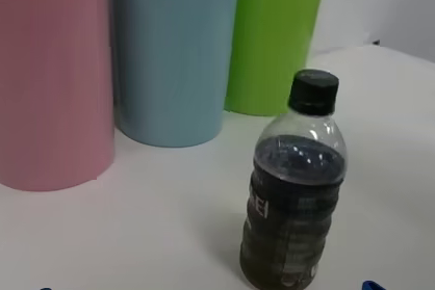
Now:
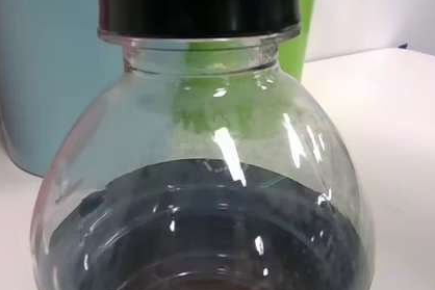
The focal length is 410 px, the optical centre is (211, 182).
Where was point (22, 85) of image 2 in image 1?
[147, 93]
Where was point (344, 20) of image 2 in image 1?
[332, 28]
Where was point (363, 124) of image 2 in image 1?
[345, 112]
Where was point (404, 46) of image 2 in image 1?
[376, 42]
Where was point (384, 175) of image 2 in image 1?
[357, 146]
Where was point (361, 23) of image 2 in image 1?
[344, 30]
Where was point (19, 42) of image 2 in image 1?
[150, 69]
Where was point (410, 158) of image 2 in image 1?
[374, 136]
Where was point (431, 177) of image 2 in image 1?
[385, 147]
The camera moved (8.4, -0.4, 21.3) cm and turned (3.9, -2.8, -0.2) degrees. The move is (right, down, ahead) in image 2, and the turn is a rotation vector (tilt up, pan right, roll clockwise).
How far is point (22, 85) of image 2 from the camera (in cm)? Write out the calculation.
Match in image 1: (147, 93)
Lens distortion: small
Corrected for the turn = (147, 93) rotated by (-3.9, 2.8, 0.2) degrees = (168, 122)
Shift in x = 168 - 22 = 146 px
Pixels from centre = 168 - 211 = -43 px
Depth = (focal length * move right - pixels from centre * move ahead) / shift = (410 * 8.4 - (-43) * 21.3) / 146 = (3444 - (-915.9)) / 146 = 4359.9 / 146 = 29.9 cm
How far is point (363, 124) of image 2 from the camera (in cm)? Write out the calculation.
Match in image 1: (345, 112)
Lens distortion: small
Corrected for the turn = (345, 112) rotated by (-3.9, 2.8, 0.2) degrees = (366, 140)
Shift in y = 140 - 124 = 16 px
Pixels from centre = 140 - 182 = -42 px
Depth = (focal length * move down - pixels from centre * move ahead) / shift = (410 * (-0.4) - (-42) * 21.3) / 16 = (-164 - (-894.6)) / 16 = 730.6 / 16 = 45.7 cm
